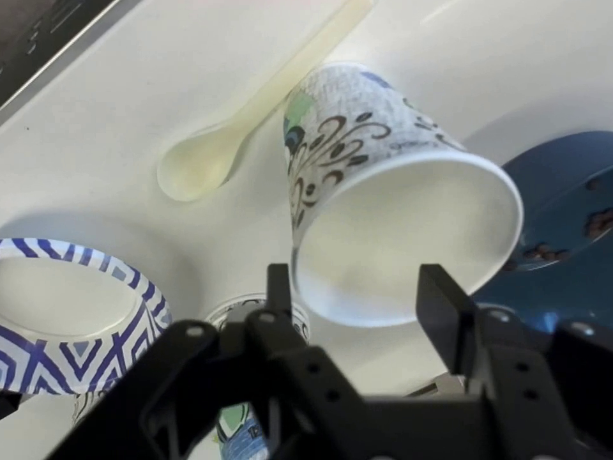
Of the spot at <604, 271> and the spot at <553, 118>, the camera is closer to the spot at <553, 118>.
